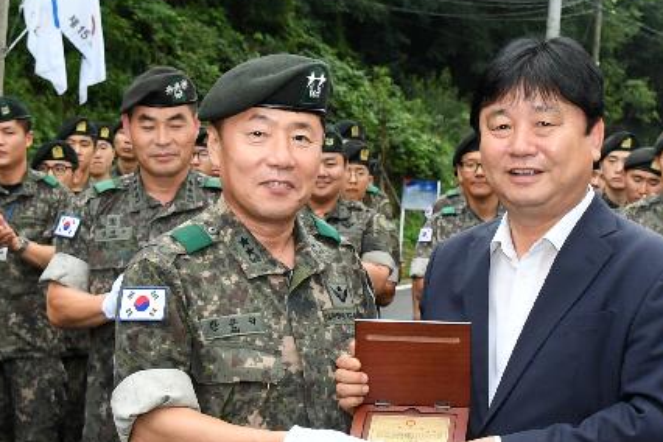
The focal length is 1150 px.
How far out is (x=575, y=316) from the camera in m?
2.33

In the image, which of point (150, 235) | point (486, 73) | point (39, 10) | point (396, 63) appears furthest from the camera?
point (396, 63)

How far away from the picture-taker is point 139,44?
20.7 metres

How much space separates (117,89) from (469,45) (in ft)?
58.4

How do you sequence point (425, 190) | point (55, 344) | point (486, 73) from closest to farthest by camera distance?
point (486, 73) < point (55, 344) < point (425, 190)

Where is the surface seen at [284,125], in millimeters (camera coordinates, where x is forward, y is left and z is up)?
(2614, 106, 216)

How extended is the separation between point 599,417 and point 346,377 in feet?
1.80

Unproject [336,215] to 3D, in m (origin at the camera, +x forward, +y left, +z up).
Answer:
(6.73, -0.03, 0.03)

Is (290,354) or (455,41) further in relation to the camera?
(455,41)

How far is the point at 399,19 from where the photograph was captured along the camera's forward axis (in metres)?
33.7

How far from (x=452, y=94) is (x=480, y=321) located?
1183 inches

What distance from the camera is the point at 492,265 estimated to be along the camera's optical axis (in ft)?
8.46

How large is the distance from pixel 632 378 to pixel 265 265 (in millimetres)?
881

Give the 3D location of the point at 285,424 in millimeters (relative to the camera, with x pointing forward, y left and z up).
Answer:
(2605, 104, -463)

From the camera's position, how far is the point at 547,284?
239 cm

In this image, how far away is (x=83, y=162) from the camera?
28.8 feet

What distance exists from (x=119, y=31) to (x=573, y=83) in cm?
1868

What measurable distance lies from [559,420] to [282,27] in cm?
2468

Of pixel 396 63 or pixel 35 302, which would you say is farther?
pixel 396 63

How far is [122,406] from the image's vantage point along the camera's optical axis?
2.43 m

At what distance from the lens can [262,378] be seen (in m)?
2.58

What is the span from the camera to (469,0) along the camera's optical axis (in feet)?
116
